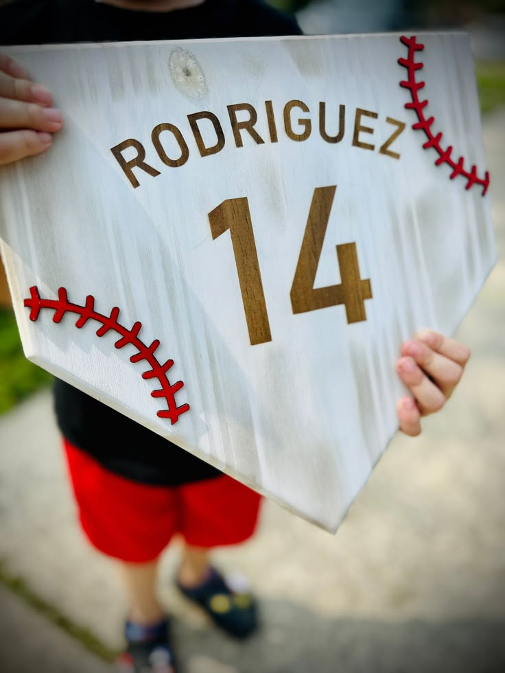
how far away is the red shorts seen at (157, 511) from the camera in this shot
About 0.999 m
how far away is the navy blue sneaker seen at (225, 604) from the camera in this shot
About 1.168 m
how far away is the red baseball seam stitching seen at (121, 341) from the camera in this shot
About 0.723 m
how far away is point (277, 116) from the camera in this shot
About 0.757 m
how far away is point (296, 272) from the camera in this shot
About 0.777 m
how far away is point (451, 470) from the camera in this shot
About 1.399 m
